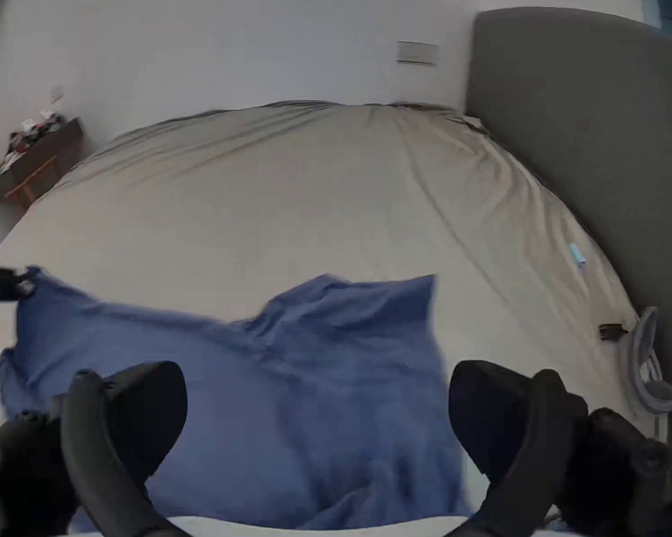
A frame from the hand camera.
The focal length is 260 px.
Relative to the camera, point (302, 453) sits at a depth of 202mm.
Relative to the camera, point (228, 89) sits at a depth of 944mm.
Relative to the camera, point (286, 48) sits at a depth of 815mm.
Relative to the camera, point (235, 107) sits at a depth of 1018mm.
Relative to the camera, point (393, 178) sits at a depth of 521mm.
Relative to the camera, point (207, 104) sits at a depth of 994mm.
